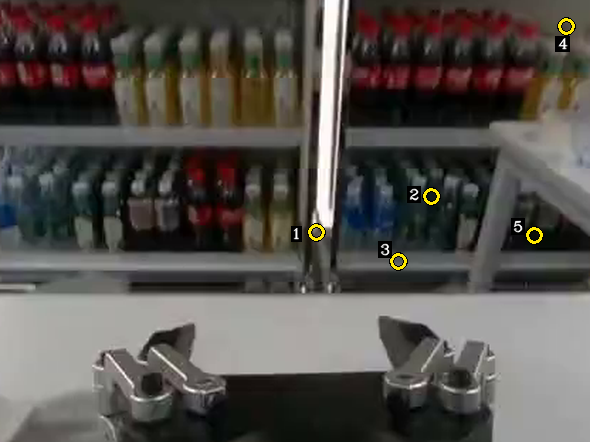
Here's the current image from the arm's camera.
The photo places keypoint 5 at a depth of 112.7 centimetres.
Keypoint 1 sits 117.0 centimetres from the camera.
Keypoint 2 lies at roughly 111.9 centimetres from the camera.
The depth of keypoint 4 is 103.5 centimetres.
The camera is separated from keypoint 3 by 112.1 centimetres.
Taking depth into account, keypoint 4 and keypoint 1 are 71.0 centimetres apart.
